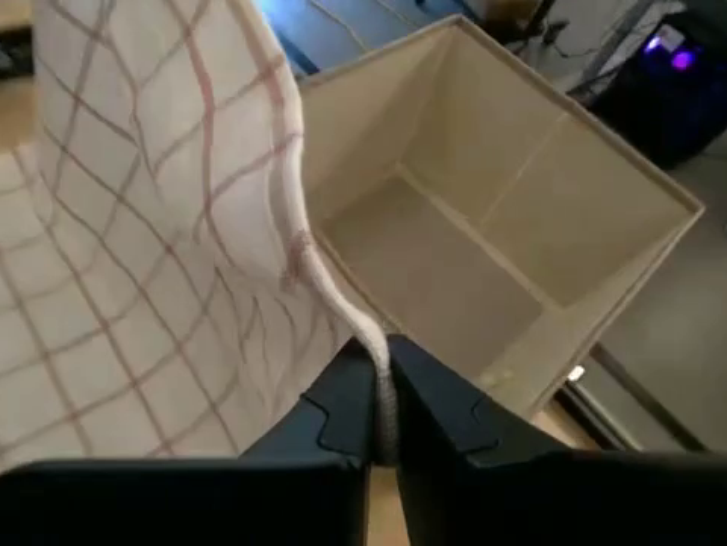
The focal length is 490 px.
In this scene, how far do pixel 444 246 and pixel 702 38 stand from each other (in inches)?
91.08

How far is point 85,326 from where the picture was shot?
1.238ft

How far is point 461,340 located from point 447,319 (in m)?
0.027

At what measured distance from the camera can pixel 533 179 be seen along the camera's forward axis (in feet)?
1.713

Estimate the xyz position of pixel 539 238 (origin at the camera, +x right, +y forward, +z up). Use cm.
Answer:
(19.3, 55.1, 3.7)

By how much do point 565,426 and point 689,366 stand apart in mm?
1638

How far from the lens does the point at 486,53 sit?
1.588ft

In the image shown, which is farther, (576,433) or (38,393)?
(576,433)

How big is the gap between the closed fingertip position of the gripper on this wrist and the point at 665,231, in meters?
0.434

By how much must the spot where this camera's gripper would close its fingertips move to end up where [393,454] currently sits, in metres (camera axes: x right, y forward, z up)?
(0.002, -0.017, -0.015)

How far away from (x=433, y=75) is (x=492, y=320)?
0.274 meters

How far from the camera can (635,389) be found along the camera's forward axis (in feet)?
5.656

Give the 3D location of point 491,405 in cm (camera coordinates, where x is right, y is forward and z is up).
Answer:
(1.9, 7.2, -1.9)

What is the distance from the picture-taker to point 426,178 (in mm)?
626

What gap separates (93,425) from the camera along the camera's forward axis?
0.342 m

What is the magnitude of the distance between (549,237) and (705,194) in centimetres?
246.4

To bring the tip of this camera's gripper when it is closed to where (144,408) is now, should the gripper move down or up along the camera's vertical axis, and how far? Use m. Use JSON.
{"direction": "down", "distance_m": 0.079}

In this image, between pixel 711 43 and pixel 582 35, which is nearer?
pixel 711 43

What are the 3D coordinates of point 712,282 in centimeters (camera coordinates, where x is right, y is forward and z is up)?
(147.2, 214.6, -4.2)

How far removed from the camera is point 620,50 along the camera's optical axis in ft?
8.459

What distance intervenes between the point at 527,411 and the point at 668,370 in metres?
1.821

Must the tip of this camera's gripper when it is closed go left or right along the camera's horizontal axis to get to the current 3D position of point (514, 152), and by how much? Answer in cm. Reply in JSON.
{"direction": "right", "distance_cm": 15.2}

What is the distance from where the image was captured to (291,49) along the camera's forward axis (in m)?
2.167

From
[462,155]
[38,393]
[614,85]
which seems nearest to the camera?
[38,393]

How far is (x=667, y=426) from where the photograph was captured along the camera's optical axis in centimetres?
167.3

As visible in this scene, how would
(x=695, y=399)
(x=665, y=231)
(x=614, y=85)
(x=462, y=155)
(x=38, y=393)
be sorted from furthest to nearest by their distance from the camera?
1. (x=614, y=85)
2. (x=695, y=399)
3. (x=462, y=155)
4. (x=665, y=231)
5. (x=38, y=393)
